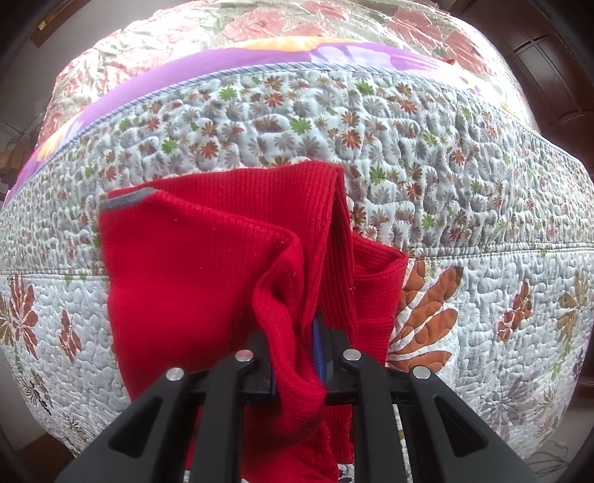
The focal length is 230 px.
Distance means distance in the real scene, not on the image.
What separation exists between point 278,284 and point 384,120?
0.146 metres

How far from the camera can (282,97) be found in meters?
0.144

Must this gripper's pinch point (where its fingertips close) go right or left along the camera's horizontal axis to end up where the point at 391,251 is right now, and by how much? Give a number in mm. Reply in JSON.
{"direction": "right", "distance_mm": 73}

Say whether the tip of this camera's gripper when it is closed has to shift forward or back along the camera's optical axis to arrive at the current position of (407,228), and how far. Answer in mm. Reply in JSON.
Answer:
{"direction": "forward", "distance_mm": 47}

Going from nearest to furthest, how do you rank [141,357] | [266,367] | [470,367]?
1. [266,367]
2. [141,357]
3. [470,367]

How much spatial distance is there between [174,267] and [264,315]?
0.070m

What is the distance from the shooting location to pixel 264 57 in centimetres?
14.3

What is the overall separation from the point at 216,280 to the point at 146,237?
59 millimetres

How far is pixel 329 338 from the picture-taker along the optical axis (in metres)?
0.088

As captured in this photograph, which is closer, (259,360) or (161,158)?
(259,360)

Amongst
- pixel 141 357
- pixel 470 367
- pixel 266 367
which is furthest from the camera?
pixel 470 367

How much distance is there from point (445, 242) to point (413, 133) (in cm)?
10.3

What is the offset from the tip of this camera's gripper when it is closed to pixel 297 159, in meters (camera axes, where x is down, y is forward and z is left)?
(-0.101, 0.024, 0.000)

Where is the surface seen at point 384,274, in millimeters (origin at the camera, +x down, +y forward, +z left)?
(16, 156, -63)

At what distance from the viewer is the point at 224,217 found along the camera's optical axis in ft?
0.388

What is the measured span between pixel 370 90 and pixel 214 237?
0.522 ft

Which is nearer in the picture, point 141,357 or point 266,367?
point 266,367

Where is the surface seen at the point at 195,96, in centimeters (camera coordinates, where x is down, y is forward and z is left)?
(-12.9, 14.2, 8.4)

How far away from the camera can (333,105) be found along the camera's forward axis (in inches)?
5.69

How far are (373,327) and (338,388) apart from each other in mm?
109

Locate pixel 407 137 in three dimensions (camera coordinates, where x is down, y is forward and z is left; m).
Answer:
(-0.093, 0.151, -0.089)

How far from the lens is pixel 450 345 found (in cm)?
19.9

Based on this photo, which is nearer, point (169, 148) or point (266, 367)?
point (266, 367)

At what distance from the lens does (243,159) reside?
0.512 ft

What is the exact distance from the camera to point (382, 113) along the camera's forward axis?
5.68 inches

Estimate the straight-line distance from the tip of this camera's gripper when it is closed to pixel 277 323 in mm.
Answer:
42

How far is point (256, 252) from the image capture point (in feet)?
0.383
